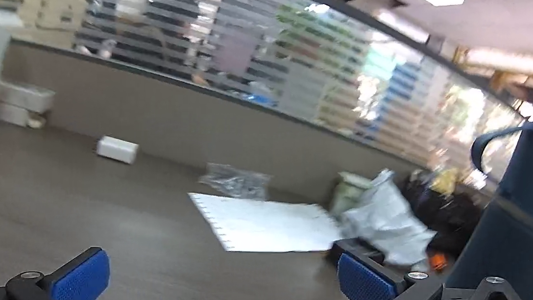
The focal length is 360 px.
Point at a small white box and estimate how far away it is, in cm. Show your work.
Location: (108, 146)
Opposite edges: (97, 143), (136, 154)
Span in the image = sqrt((136 - 97)^2 + (154 - 143)^2) = 41 px
Physical span: about 5.8 cm
Distance from the camera = focal length * physical span / span in the image = 360 * 5.8 / 41 = 50.9 cm
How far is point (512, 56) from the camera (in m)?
3.42
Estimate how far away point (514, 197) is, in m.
0.12
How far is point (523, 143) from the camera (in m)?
0.13
